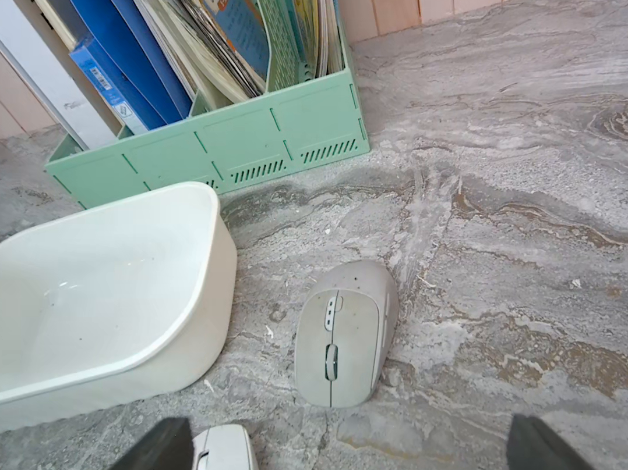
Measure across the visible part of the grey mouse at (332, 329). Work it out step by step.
True size: about 6.3 cm
Edges: (298, 321), (390, 343)
Size in the image = sqrt((390 - 298)^2 + (343 - 321)^2) = 95 px
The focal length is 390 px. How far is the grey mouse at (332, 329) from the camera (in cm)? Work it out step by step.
Distance = focal length * true size / size in the image = 390 * 6.3 / 95 = 25.9 cm
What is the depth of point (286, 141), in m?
0.407
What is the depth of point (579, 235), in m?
0.292
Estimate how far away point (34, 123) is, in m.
0.737
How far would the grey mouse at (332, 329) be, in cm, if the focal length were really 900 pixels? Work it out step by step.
Distance = focal length * true size / size in the image = 900 * 6.3 / 95 = 59.7 cm
